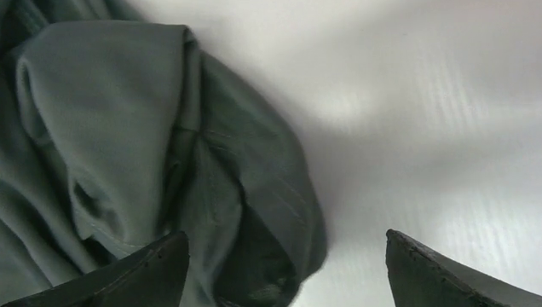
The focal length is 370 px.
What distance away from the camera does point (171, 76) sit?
159mm

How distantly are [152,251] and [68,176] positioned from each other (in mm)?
65

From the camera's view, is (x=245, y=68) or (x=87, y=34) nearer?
(x=87, y=34)

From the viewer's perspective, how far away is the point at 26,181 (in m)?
0.164

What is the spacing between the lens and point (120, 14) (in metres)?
0.188

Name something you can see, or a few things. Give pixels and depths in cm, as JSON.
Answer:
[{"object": "shirt", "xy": [118, 155], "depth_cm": 15.0}]

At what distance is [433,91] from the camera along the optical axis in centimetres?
16.3

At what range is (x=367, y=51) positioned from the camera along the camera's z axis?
0.169m

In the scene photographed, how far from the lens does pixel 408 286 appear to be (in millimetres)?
114

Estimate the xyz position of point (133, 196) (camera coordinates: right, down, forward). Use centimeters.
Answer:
(-5.5, 1.7, 15.0)

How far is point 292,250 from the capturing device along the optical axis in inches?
6.67

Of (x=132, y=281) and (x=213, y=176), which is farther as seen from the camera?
(x=213, y=176)

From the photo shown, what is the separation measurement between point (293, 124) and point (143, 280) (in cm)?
10.6

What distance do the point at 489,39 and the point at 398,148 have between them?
0.059 m

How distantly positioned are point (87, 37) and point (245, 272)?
12.1 centimetres

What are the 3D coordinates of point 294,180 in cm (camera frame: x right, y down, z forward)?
(1.1, 1.3, 17.2)

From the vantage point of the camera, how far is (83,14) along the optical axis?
0.568 feet

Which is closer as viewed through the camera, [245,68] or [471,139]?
[471,139]
